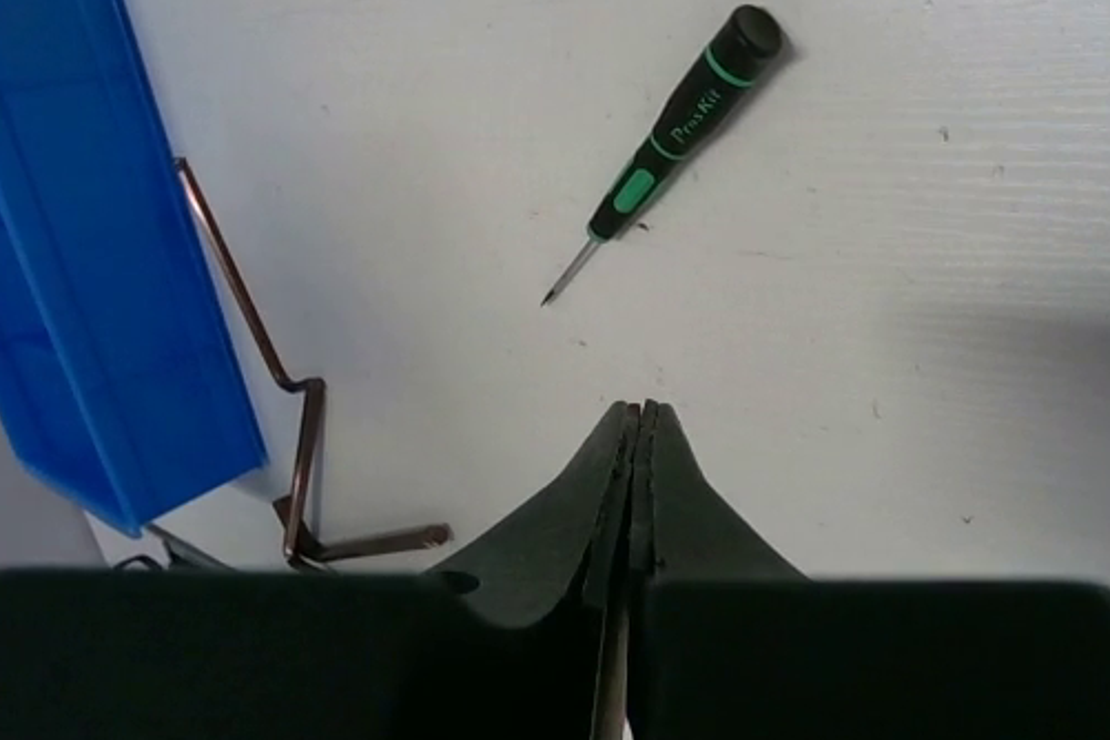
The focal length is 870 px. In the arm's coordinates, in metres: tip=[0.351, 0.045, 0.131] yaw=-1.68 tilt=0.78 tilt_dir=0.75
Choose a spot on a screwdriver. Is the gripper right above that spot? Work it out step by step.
Screwdriver: at (747, 43)
Going straight down, the gripper lands at: (919, 246)
Error right in the picture ≈ -0.046 m
Error up in the picture ≈ 0.052 m
Picture right, in the arm's axes = (cos(yaw), sin(yaw)) = (cos(-1.68), sin(-1.68)) = (-0.109, -0.994)
Picture up, in the arm's axes = (-sin(yaw), cos(yaw)) = (0.994, -0.109)
Move = error right × picture right + error up × picture up = -0.046 × (-0.109, -0.994) + 0.052 × (0.994, -0.109) = (0.057, 0.040) m
Target = tip + move = (0.351, 0.045) + (0.057, 0.040) = (0.408, 0.085) m
Distance to move = √(0.057² + 0.040²) = 0.070 m
Lined up (within 0.02 m)? 0.070 ≥ 0.02, so no
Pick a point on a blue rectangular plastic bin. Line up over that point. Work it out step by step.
Blue rectangular plastic bin: at (100, 344)
Going straight down, the gripper lands at: (919, 246)
Error right in the picture ≈ -0.425 m
Error up in the picture ≈ -0.126 m
Picture right, in the arm's axes = (cos(yaw), sin(yaw)) = (cos(-1.68), sin(-1.68)) = (-0.109, -0.994)
Picture up, in the arm's axes = (-sin(yaw), cos(yaw)) = (0.994, -0.109)
Move = error right × picture right + error up × picture up = -0.425 × (-0.109, -0.994) + (-0.126) × (0.994, -0.109) = (-0.079, 0.436) m
Target = tip + move = (0.351, 0.045) + (-0.079, 0.436) = (0.272, 0.481) m
Distance to move = √((-0.079)² + 0.436²) = 0.443 m
Lined up already (within 0.02 m)? 0.443 ≥ 0.02, so no
